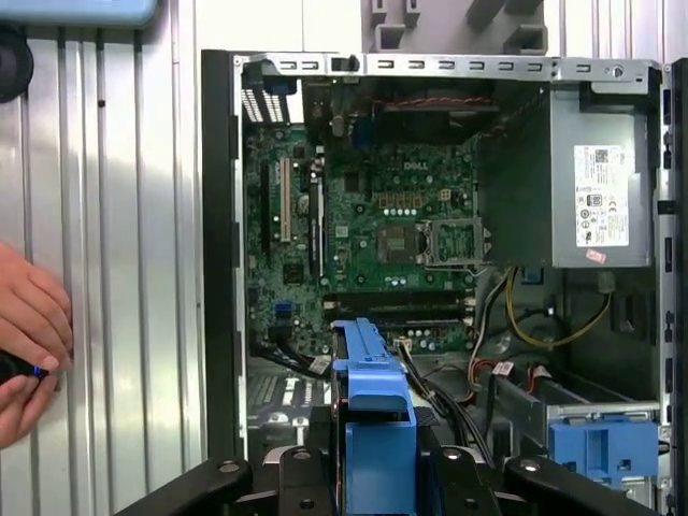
In the real scene, the spot at pixel x=117, y=216 and the blue bracket seen at x=376, y=431 are separated by 43.2 centimetres, point to point.
In the real scene, the white sticker seen at x=601, y=198 and the spot at pixel x=517, y=188 are separated by 7.0 centimetres, point to point.
In the real scene, the spot at pixel x=610, y=419 and the spot at pixel x=324, y=39 are separated by 45.7 centimetres, point to point.
